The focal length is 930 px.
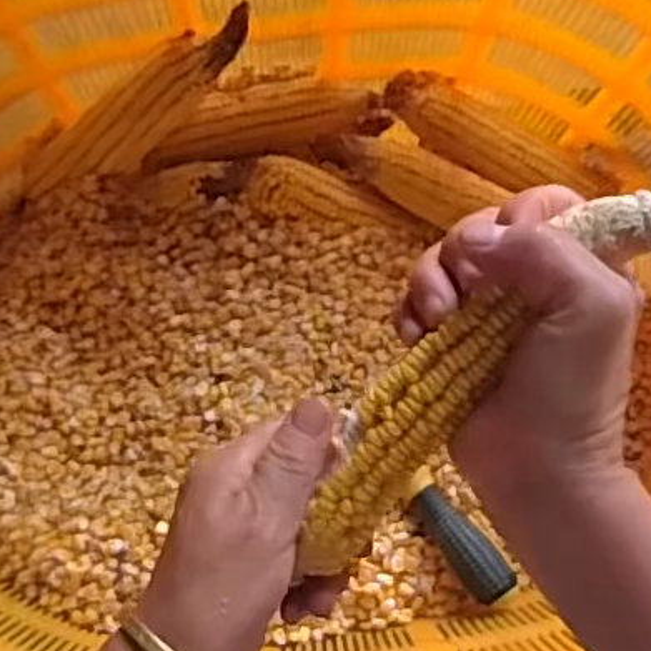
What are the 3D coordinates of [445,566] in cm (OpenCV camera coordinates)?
(7.8, 15.8, 59.3)

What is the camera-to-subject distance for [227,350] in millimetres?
631

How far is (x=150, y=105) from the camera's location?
2.086ft

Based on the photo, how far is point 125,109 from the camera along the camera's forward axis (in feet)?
2.105

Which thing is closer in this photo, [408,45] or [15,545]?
[15,545]

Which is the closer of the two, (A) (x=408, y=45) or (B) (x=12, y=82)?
(B) (x=12, y=82)

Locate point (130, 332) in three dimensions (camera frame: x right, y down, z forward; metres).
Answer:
(-0.135, 0.006, 0.652)

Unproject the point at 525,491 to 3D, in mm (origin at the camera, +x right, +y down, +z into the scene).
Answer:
(69, 57, 316)

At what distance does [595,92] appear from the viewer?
0.683 meters

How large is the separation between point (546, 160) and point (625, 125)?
0.188 feet

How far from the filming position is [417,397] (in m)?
0.339

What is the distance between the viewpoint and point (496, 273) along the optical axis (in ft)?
1.056

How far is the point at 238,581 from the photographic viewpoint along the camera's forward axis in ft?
1.067

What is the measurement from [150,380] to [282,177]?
0.163m

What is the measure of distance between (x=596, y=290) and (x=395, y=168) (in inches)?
14.80

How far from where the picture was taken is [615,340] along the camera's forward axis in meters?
0.309

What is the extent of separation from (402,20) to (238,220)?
0.173 m

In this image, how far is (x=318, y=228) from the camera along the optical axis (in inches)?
25.94

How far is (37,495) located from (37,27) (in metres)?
0.294

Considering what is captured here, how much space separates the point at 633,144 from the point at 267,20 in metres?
0.271
